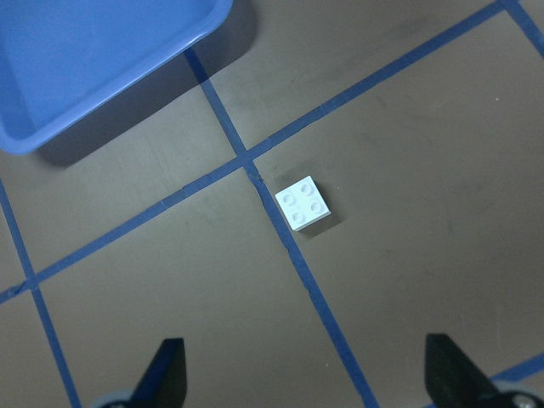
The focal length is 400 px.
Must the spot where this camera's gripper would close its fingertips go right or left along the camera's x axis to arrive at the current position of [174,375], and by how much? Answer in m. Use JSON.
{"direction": "left", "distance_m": 0.044}

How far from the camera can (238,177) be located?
34.0 cm

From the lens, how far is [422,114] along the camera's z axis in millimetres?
307

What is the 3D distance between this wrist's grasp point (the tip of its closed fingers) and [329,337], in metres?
0.159

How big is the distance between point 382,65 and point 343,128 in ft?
0.194

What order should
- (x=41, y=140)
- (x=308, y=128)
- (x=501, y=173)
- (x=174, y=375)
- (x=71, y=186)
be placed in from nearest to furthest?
(x=174, y=375) < (x=501, y=173) < (x=308, y=128) < (x=41, y=140) < (x=71, y=186)

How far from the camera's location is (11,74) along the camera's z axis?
40.6cm

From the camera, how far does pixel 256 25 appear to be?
1.143 feet

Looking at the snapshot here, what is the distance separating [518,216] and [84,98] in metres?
0.390

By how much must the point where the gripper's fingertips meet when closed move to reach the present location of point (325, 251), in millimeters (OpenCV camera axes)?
(29, -20, 156)

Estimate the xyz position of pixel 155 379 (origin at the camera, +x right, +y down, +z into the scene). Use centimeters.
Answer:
(-3.5, 5.2, 11.7)

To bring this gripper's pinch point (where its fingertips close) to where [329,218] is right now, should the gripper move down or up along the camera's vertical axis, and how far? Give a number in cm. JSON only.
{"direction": "up", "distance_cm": 4.6}

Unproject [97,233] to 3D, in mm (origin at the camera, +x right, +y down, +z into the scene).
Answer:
(-164, 27, 368)

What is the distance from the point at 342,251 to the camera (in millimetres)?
313

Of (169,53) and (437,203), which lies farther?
(169,53)

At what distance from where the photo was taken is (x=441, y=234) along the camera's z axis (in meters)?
0.296

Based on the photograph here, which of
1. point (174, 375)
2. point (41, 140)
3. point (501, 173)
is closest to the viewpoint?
point (174, 375)

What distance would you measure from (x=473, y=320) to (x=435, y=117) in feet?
0.504

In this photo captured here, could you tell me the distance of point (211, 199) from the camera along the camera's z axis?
1.129 feet

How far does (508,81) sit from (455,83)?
0.037m

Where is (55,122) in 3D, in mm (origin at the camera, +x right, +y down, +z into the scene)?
(-193, -72, 350)

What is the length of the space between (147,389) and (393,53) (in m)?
0.299

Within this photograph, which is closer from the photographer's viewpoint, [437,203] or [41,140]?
[437,203]

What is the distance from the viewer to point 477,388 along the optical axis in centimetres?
11.0

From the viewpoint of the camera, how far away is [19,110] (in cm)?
39.3

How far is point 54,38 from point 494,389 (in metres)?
0.462

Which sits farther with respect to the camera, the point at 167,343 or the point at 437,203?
the point at 437,203
